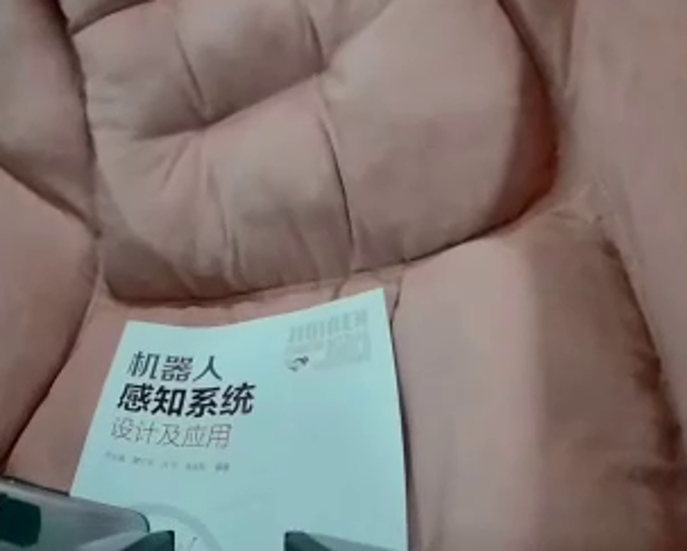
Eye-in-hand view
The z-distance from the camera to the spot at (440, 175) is 8 inches.
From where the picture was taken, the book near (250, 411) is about 6 inches away.
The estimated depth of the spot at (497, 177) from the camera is 7 inches.
